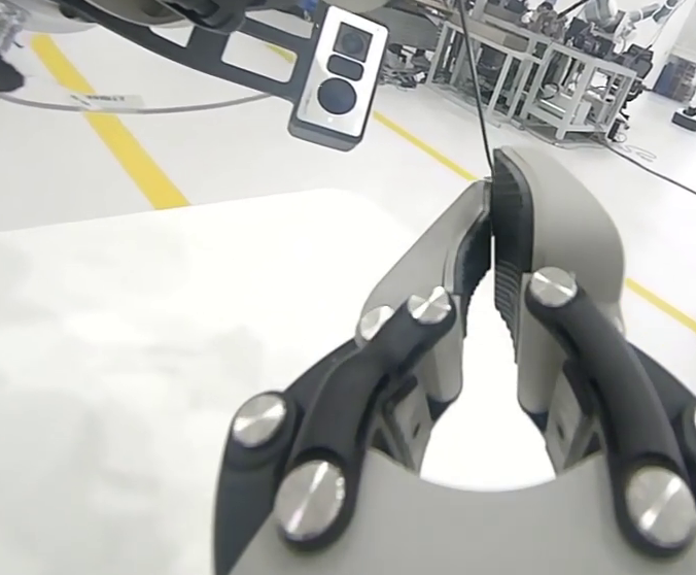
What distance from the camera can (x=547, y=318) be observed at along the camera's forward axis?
0.255 feet

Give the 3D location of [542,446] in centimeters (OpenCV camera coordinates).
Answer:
(14.8, 12.0, 35.7)

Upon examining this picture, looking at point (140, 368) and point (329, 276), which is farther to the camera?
point (329, 276)

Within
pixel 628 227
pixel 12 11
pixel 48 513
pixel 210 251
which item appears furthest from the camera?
pixel 628 227

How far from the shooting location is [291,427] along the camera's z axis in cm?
8.0

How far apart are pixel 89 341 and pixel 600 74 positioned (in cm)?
428.3

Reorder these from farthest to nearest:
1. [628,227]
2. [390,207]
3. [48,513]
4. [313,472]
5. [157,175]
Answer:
[628,227] → [390,207] → [157,175] → [48,513] → [313,472]

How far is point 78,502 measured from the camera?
0.295 metres

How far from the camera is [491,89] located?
3645 millimetres

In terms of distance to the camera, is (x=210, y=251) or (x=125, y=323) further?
(x=210, y=251)

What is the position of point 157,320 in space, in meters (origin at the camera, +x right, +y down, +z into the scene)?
(-0.123, 0.016, 0.389)

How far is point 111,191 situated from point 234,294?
144.4 cm

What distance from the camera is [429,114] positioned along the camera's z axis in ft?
10.574

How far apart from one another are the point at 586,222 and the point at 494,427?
0.307m

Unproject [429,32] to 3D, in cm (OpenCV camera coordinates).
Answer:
(66.2, -221.9, 365.8)

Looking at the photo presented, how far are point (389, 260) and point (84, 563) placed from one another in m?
0.313

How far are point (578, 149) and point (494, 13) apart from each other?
1.417 metres

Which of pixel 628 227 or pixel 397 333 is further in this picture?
pixel 628 227

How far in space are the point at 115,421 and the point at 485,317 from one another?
0.950 feet

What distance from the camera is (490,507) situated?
6.3cm

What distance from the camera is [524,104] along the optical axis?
350.6cm

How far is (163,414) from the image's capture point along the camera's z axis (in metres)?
0.336

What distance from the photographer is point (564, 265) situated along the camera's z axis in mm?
87
